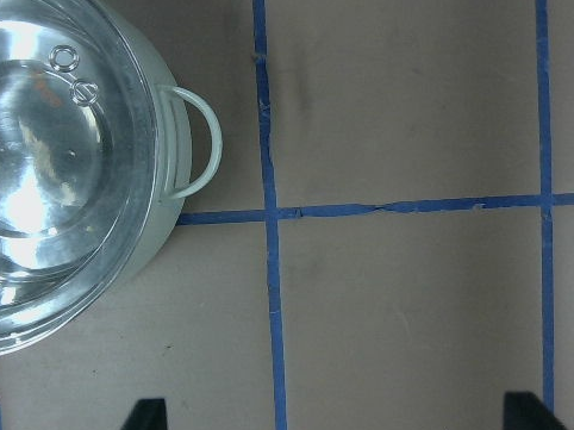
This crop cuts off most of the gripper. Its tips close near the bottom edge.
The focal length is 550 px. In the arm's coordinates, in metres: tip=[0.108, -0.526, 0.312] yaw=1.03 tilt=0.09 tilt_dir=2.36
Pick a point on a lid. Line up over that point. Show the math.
Lid: at (32, 124)
Going straight down, the gripper lands at: (299, 272)
Error right in the image: about -0.194 m
Error up in the image: about 0.119 m
Image right, in the arm's axes = (cos(yaw), sin(yaw)) = (cos(1.03), sin(1.03)) = (0.515, 0.857)
Image up, in the arm's axes = (-sin(yaw), cos(yaw)) = (-0.857, 0.515)
Move = error right * image right + error up * image up = -0.194 * (0.515, 0.857) + 0.119 * (-0.857, 0.515) = (-0.202, -0.105) m
Goal = tip + move = (0.108, -0.526) + (-0.202, -0.105) = (-0.094, -0.631) m
Length of the move = sqrt((-0.202)^2 + (-0.105)^2) = 0.228 m
Lined up before moving (within 0.02 m)? 0.228 >= 0.02, so no
